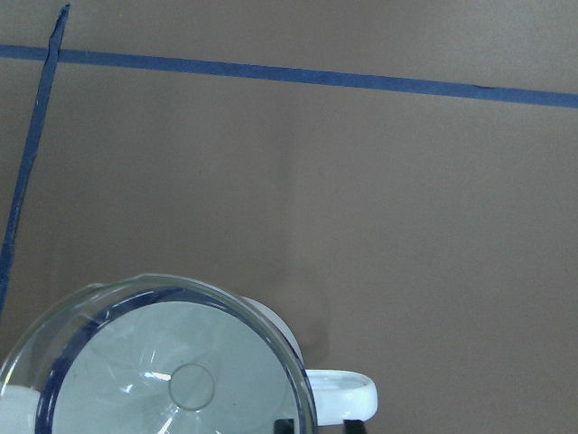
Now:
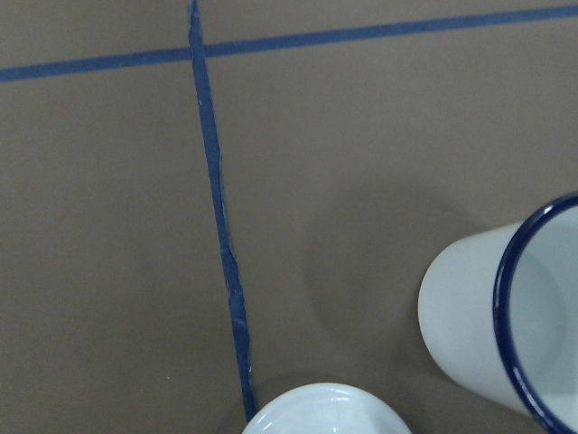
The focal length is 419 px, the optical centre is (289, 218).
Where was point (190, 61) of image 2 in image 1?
[41, 62]
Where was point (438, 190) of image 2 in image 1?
[220, 241]
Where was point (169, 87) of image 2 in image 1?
[17, 81]
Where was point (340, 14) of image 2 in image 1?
[194, 44]
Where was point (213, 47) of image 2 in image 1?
[66, 53]
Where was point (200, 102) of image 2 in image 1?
[37, 101]
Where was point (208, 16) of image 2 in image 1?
[72, 23]
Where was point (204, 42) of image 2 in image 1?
[61, 47]
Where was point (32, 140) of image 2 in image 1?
out of view
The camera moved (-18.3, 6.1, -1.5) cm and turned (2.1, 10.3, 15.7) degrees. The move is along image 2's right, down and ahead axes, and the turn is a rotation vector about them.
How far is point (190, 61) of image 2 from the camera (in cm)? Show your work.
In image 1: (41, 62)
Lens distortion: small
Corrected for the turn = (41, 62) rotated by (-2.1, -10.3, -15.7) degrees = (-108, 151)
Shift in x = -108 - 190 = -298 px
Pixels from centre = -108 - 289 = -397 px
Depth = (focal length * move right - pixels from centre * move ahead) / shift = (419 * (-18.3) - (-397) * (-1.5)) / (-298) = (-7667.7 - 595.5) / (-298) = -8263.2 / (-298) = 27.7 cm
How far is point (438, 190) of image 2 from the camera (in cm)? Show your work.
In image 1: (220, 241)
Lens distortion: small
Corrected for the turn = (220, 241) rotated by (-2.1, -10.3, -15.7) degrees = (152, 287)
Shift in x = 152 - 438 = -286 px
Pixels from centre = 152 - 289 = -137 px
Depth = (focal length * move right - pixels from centre * move ahead) / shift = (419 * (-18.3) - (-137) * (-1.5)) / (-286) = (-7667.7 - 205.5) / (-286) = -7873.2 / (-286) = 27.5 cm
